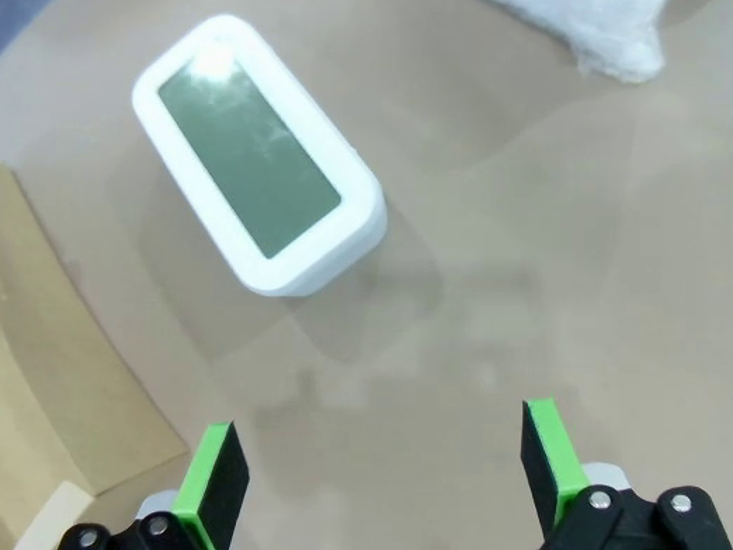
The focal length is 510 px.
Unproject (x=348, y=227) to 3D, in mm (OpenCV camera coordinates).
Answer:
(-7, -19, 202)

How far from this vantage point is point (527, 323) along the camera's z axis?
232 mm

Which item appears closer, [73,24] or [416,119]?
[416,119]

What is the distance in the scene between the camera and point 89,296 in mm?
274

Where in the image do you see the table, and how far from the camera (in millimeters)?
(624,300), 225 millimeters

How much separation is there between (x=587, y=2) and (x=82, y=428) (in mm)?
287

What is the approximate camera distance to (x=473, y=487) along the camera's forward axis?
22.9 cm

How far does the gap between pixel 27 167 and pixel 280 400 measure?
0.788 feet

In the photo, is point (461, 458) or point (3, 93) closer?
point (461, 458)

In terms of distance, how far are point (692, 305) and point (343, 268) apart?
17.6cm

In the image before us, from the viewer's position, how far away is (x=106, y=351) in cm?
25.7

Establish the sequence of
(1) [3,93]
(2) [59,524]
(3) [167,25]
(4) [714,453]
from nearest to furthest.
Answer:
(2) [59,524], (4) [714,453], (3) [167,25], (1) [3,93]

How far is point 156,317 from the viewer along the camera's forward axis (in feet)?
0.868

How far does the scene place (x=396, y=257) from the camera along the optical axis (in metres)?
0.245

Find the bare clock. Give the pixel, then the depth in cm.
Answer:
[260,152], 21.1 cm

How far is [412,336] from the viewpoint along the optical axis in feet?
0.790

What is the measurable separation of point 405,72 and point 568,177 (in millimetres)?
100

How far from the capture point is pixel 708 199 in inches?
8.67

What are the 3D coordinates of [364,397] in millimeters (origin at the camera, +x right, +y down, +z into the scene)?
(-1, 59, 242)
